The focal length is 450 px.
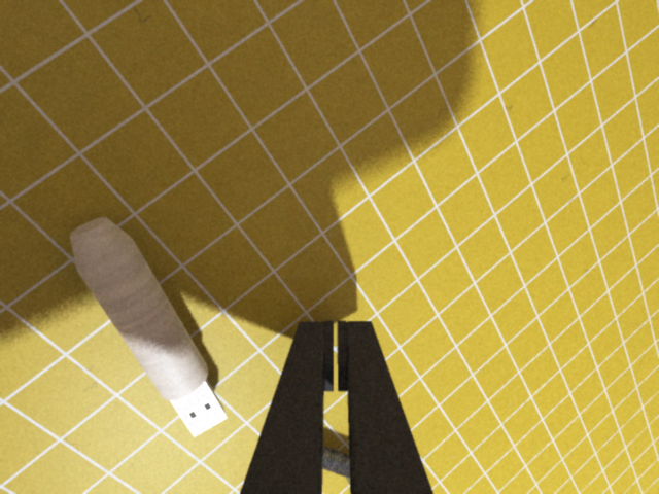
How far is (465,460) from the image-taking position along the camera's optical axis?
160 millimetres

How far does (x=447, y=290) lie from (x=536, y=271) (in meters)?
0.035

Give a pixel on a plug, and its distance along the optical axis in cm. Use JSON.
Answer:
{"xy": [145, 320], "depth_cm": 8.8}

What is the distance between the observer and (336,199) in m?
0.109

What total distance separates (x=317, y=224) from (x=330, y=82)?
32 millimetres

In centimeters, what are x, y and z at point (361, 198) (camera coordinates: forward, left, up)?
(11.2, -0.8, 1.2)

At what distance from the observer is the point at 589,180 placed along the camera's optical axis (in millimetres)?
142

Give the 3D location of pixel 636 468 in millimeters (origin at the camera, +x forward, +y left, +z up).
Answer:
(214, -145, -105)

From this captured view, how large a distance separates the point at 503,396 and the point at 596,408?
5.6 cm

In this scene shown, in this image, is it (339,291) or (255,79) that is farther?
(339,291)

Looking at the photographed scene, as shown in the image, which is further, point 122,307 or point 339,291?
point 339,291

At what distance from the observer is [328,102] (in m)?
0.101

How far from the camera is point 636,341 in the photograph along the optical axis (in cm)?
18.0

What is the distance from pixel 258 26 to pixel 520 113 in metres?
0.074

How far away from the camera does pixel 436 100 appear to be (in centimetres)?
11.2

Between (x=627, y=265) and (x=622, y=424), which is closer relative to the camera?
(x=627, y=265)

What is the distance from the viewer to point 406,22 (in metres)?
0.103

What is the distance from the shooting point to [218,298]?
0.344ft
